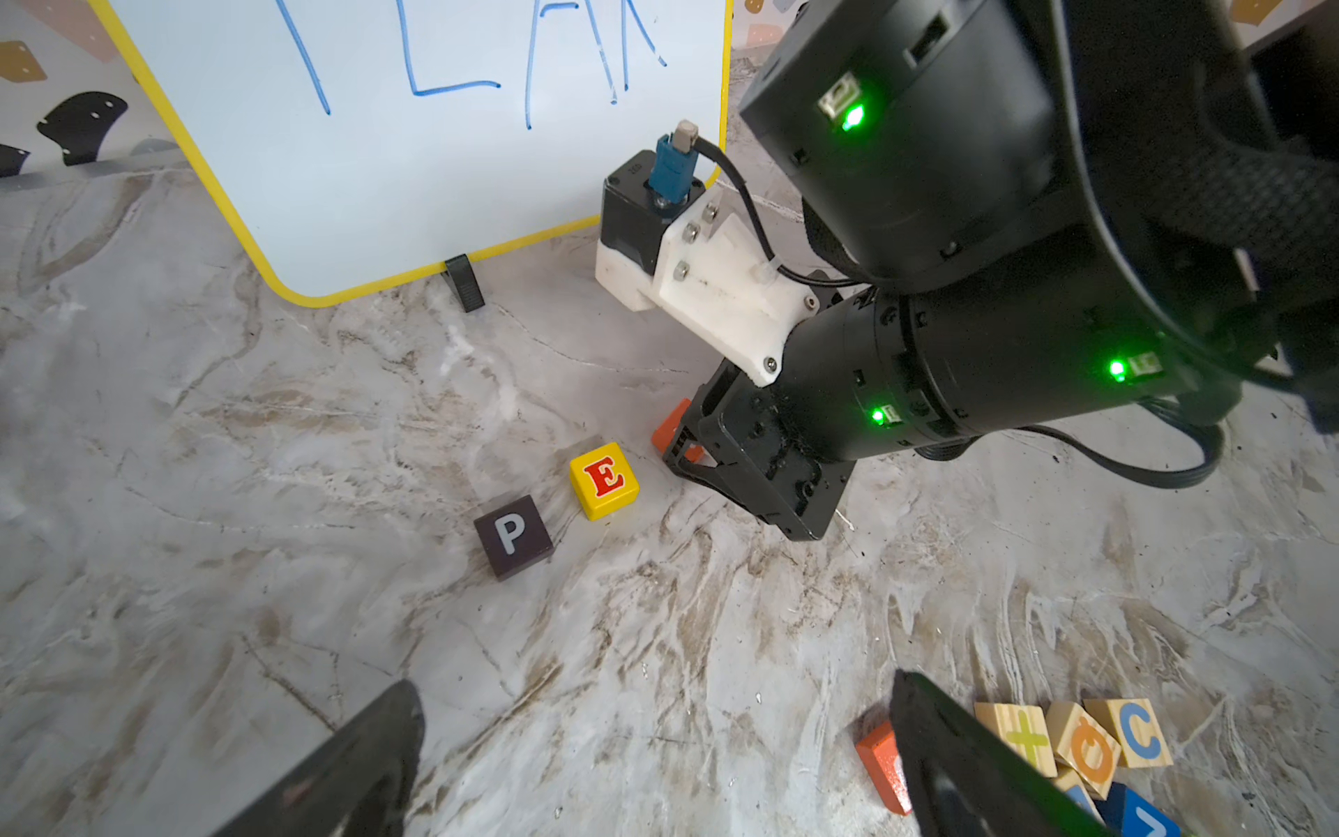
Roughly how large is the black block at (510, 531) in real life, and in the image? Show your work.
Real size: about 3.0 cm
Endpoints: (500, 508), (527, 566)
Size in pixels = sqrt((527 - 500)^2 + (566 - 508)^2) = 64 px
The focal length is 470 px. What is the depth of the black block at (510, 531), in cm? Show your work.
Distance from the camera = focal length * real size / size in pixels = 470 * 3.0 / 64 = 22.0 cm
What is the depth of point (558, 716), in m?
0.22
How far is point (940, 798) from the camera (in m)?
0.08
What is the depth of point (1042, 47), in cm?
8.3
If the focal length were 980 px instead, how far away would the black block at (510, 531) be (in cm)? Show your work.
Distance from the camera = focal length * real size / size in pixels = 980 * 3.0 / 64 = 45.9 cm
